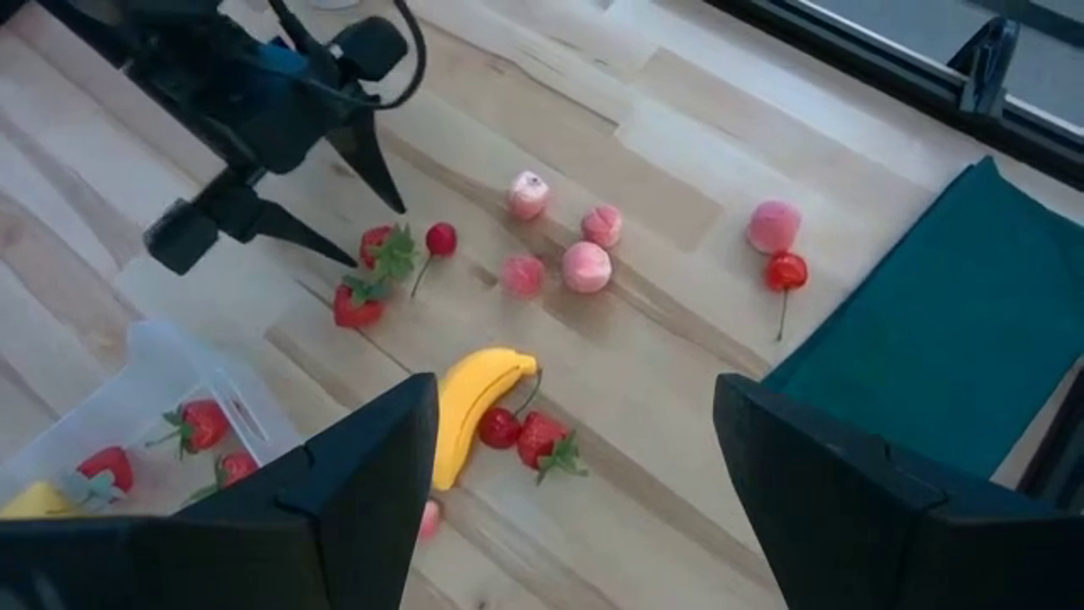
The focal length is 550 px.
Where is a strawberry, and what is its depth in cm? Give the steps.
Location: (547, 448)
Endpoints: (521, 456), (572, 439)
Size in pixels = √((572 - 521)² + (456 - 439)²) = 54 px
True size ≈ 3.2 cm
Depth = focal length · true size / size in pixels = 550 · 3.2 / 54 = 32.6 cm
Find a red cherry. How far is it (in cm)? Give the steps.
Location: (498, 426)
Endpoints: (481, 419), (517, 437)
Size in pixels = √((517 - 481)² + (437 - 419)²) = 40 px
True size ≈ 2.5 cm
Depth = focal length · true size / size in pixels = 550 · 2.5 / 40 = 34.4 cm
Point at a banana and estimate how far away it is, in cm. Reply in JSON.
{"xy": [483, 375], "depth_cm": 33.4}
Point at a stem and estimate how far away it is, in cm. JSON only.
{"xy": [539, 370], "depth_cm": 36.0}
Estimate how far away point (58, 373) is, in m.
0.393
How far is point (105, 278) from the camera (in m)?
0.411
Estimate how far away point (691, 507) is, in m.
0.329
